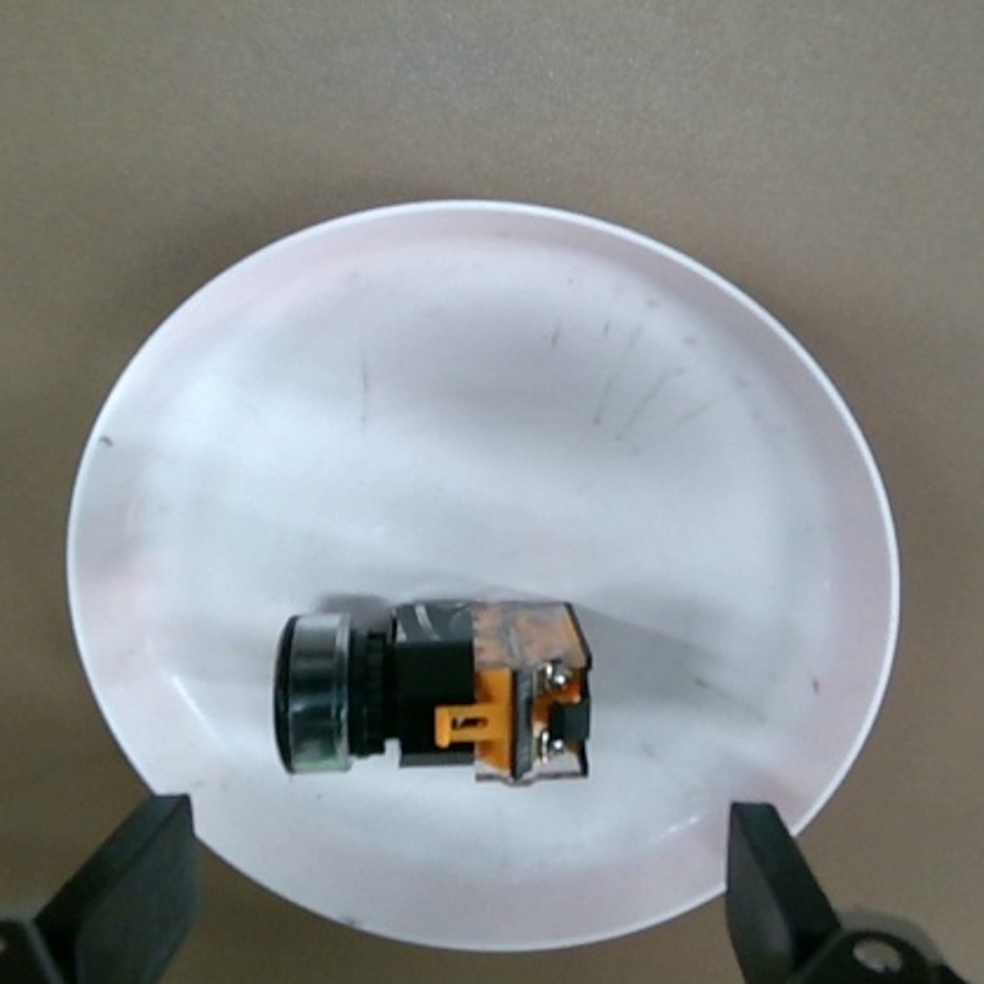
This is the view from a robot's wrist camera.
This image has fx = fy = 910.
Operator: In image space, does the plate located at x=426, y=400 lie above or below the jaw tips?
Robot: The plate located at x=426, y=400 appears above the jaw tips in the picture.
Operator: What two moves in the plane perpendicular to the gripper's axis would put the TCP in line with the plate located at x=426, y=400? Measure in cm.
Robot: It's 1.2 centimeters to the left and 7.5 centimeters up in the gripper's frame.
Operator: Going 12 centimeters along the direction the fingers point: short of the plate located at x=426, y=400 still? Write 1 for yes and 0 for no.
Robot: 0
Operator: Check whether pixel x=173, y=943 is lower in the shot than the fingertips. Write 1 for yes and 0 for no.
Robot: 1.
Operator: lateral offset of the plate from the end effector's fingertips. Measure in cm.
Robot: Something like 1.2 centimeters to the left.
